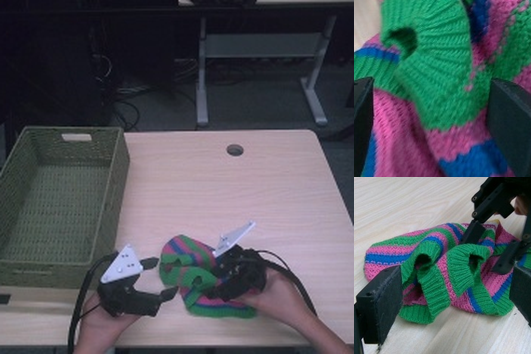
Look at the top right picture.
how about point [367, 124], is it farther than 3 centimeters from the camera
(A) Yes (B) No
(A) Yes

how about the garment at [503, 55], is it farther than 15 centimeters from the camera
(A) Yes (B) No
(B) No

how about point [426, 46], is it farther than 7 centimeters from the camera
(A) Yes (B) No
(A) Yes

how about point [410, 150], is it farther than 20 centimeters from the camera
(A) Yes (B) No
(B) No

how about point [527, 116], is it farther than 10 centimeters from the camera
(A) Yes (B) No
(B) No

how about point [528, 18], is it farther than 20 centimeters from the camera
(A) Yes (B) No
(B) No

